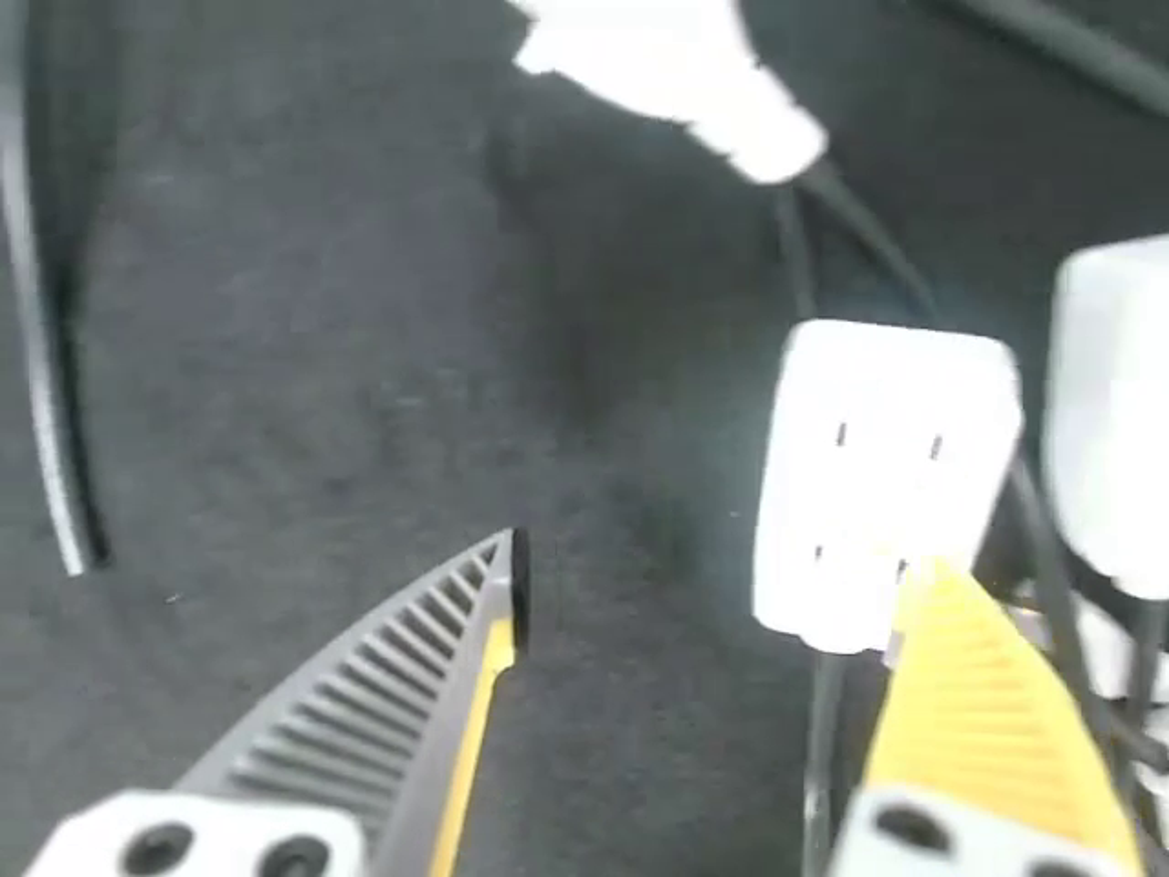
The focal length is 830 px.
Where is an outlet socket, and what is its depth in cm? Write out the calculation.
Position in the image: (875, 475)
Opposite edges: (764, 474), (992, 508)
Size in the image = √((992 - 764)² + (508 - 474)²) = 231 px
True size ≈ 3.2 cm
Distance = focal length · true size / size in the image = 830 · 3.2 / 231 = 11.5 cm
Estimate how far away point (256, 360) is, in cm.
13.5
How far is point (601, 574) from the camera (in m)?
0.151
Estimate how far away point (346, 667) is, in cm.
9.7
